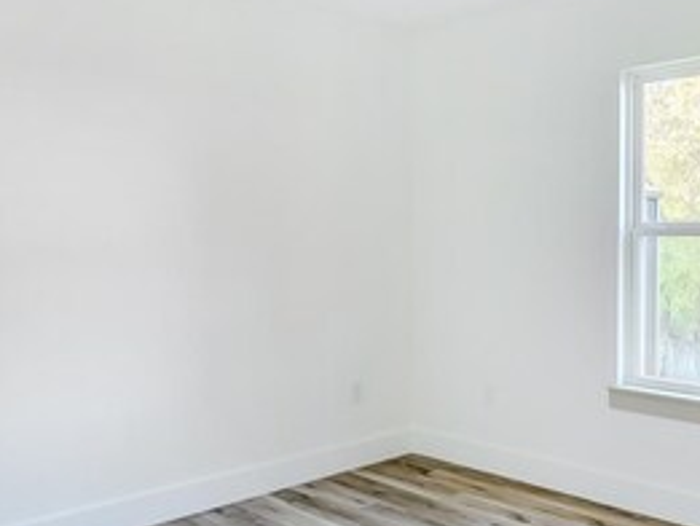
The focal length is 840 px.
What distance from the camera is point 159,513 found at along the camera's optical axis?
3.66m

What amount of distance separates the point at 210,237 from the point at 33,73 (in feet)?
3.21

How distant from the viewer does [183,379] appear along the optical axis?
12.3 ft

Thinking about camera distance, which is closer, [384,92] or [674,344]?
[674,344]

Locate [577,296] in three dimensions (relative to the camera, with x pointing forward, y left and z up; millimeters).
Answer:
(3806, -1069, -155)

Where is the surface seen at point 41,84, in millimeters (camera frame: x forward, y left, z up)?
(3296, 1147, 678)

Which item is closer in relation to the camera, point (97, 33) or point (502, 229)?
point (97, 33)

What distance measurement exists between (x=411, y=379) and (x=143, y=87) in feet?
7.00

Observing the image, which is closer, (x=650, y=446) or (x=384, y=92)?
(x=650, y=446)

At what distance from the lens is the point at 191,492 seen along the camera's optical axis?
3.76 meters

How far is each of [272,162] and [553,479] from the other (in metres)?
2.01

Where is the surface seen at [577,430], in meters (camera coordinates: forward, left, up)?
(3.83, -1.07, -0.78)

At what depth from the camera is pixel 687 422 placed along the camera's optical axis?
11.1ft

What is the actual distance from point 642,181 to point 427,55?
147cm

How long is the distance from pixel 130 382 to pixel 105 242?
1.91 feet

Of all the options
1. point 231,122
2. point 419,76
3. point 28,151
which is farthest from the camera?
point 419,76

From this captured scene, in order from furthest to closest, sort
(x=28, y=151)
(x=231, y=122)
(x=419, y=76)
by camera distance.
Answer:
(x=419, y=76), (x=231, y=122), (x=28, y=151)

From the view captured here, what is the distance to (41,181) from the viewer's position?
3310mm

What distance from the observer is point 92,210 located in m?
3.44

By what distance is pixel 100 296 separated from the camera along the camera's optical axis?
3477mm

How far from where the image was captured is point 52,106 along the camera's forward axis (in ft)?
10.9

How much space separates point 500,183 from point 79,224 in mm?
1960

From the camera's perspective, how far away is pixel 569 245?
3828mm
